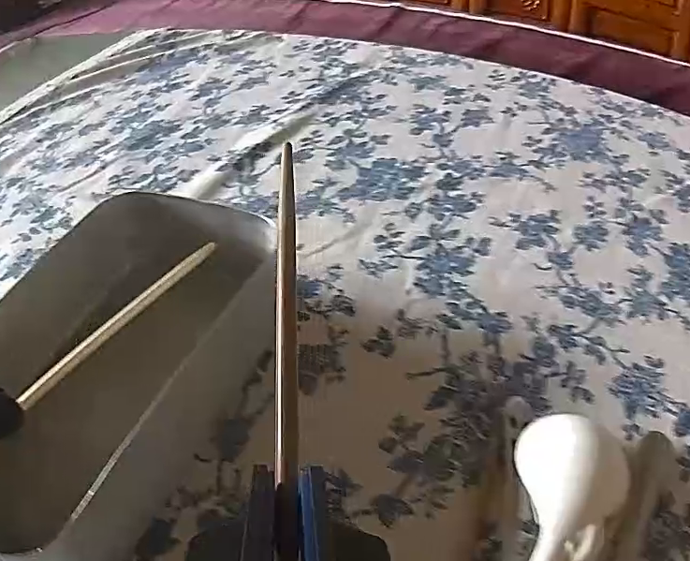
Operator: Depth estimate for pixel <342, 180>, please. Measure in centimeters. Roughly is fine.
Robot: About 42 cm from the camera.
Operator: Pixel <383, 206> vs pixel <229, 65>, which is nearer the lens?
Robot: Pretty sure it's pixel <383, 206>.
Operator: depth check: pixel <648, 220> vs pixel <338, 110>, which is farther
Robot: Pixel <338, 110> is deeper.
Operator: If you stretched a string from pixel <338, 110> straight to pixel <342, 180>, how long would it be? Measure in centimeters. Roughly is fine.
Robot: That's roughly 12 cm.
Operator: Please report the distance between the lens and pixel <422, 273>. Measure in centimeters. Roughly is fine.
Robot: It's 34 cm away.
